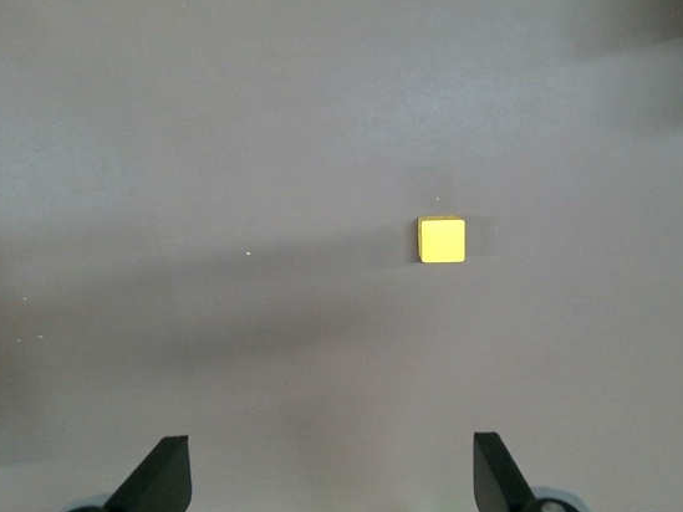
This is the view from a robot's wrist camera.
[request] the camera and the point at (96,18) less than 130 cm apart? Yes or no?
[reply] yes
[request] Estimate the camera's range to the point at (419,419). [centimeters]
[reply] Somewhere near 64.2 cm.
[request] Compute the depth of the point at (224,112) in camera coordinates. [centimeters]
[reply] About 58.7 cm.
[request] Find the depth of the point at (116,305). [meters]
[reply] Maybe 0.646 m.
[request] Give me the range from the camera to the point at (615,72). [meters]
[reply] 0.540 m from the camera.
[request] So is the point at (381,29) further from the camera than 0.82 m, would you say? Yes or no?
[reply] no
